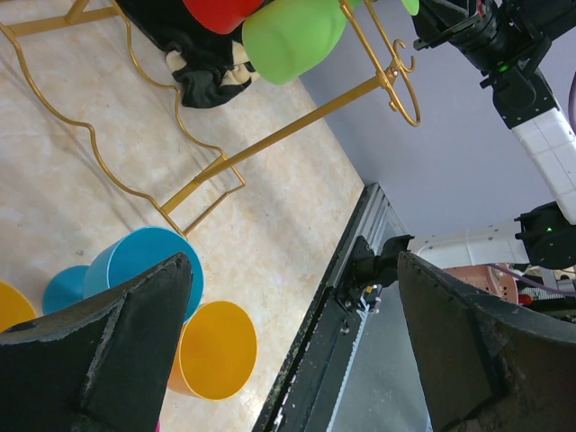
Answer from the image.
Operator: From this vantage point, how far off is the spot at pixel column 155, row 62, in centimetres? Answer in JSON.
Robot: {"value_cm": 52.7}
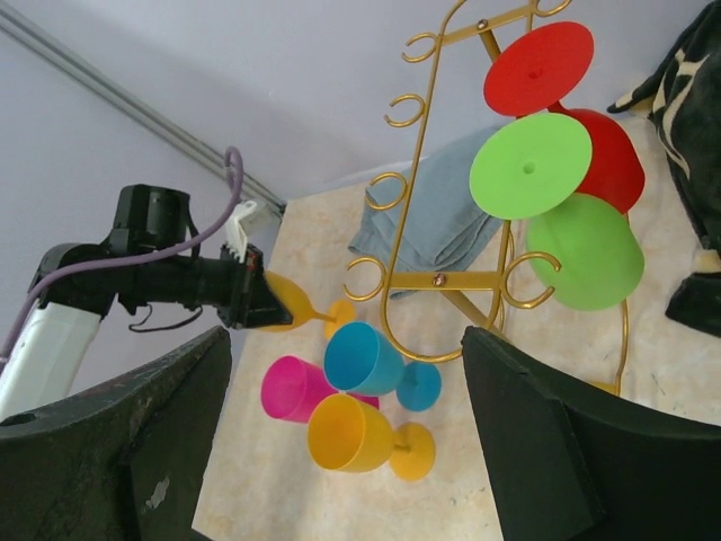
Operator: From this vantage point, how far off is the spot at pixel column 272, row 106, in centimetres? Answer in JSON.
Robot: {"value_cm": 78.2}
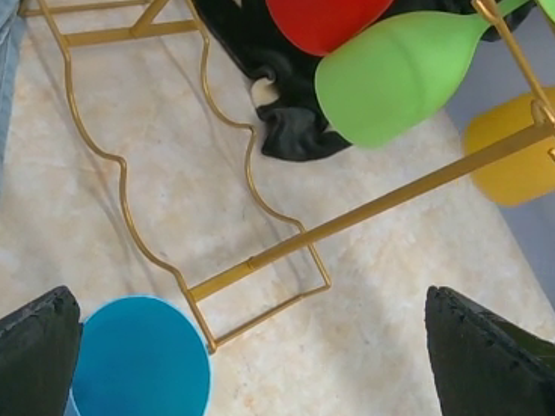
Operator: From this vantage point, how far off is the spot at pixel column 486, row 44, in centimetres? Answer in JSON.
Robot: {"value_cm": 82.8}
